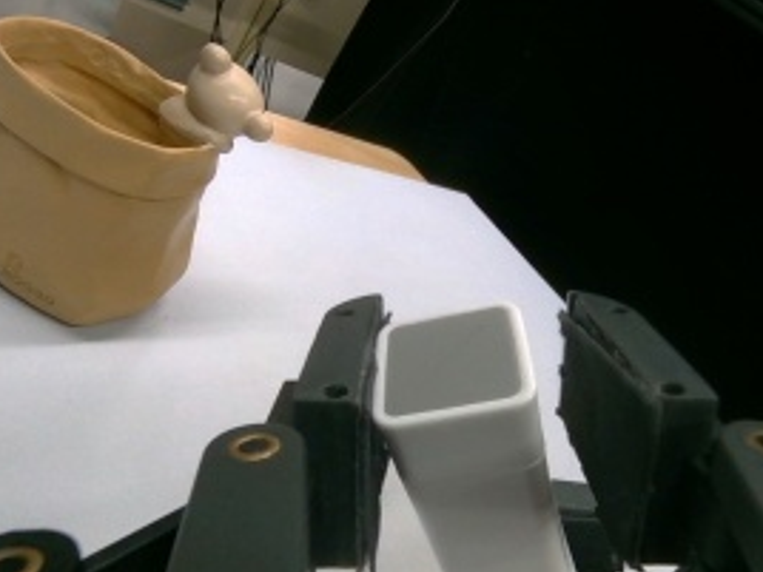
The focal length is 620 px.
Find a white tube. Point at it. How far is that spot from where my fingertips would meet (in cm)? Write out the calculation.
Where the fingertips would meet: at (466, 351), depth ≈ 11.4 cm
White tube: at (456, 394), depth ≈ 8.7 cm
Forward = object depth - fingertip depth = 8.7 - 11.4 = -2.7 cm
Right of the fingertips ≈ -0.4 cm
Down from the fingertips ≈ 0.4 cm
Distance = √(forward² + right² + down²) = √((-2.7)² + (-0.4)² + 0.4²) = 2.8 cm
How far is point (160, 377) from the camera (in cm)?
23.2
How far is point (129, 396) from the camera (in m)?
0.217
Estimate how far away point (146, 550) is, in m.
0.066
